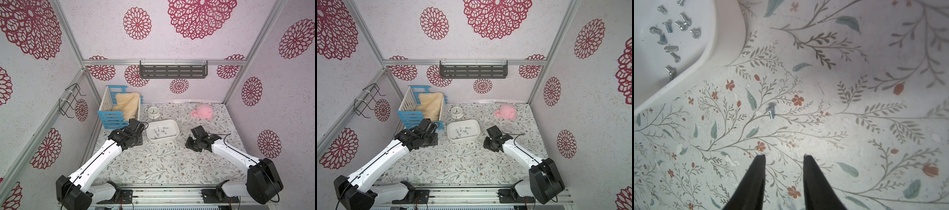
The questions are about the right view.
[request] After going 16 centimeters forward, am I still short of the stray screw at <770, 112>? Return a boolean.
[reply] False
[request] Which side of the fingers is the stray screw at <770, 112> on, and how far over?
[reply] Maybe 1.8 centimeters left.
